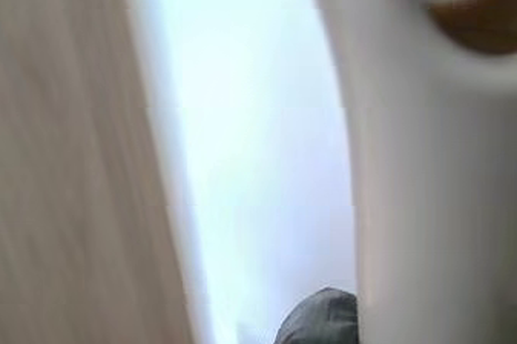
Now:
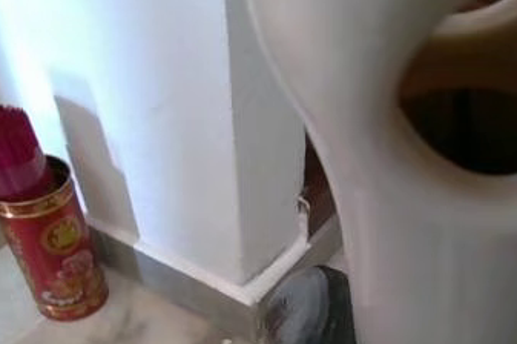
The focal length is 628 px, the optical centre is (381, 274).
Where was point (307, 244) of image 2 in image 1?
out of view
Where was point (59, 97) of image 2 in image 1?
out of view
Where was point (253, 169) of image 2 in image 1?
out of view
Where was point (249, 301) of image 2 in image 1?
out of view
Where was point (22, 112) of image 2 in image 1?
out of view
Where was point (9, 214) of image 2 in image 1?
out of view
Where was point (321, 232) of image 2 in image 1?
out of view
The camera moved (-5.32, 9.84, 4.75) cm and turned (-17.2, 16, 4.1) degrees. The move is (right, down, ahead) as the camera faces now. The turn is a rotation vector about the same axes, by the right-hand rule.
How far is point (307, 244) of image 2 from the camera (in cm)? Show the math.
In image 1: out of view, so can't triangulate
Depth by eye ≈ 98.7 cm
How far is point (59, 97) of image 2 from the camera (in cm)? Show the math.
In image 1: out of view, so can't triangulate
Depth by eye ≈ 84.9 cm
